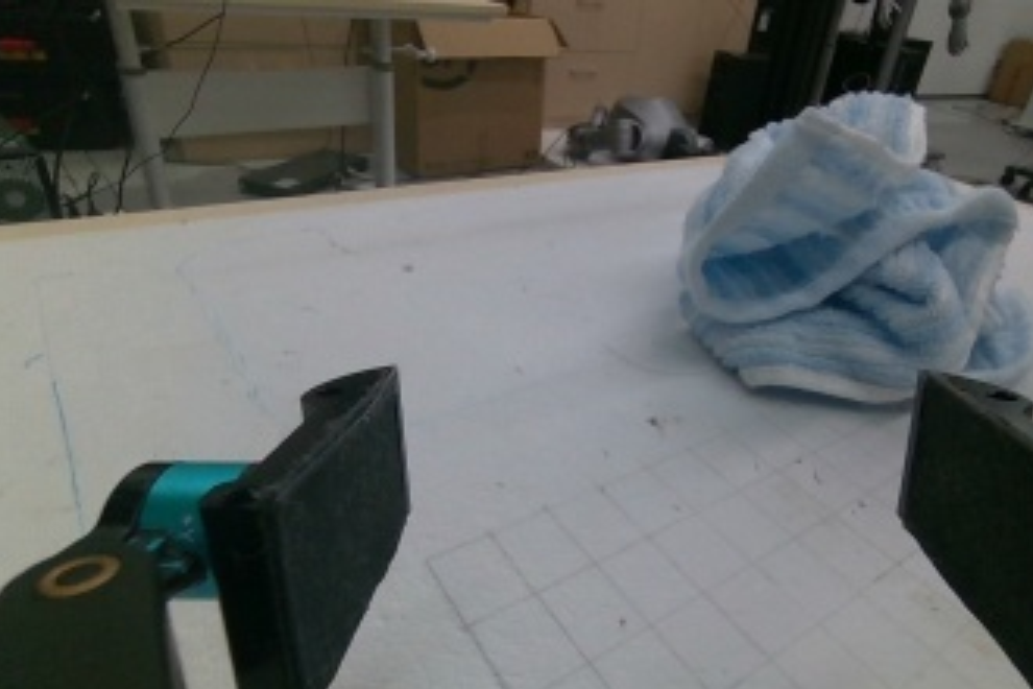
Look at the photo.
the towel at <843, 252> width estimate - 13.1 centimeters.
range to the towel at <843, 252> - 26.0 centimeters.
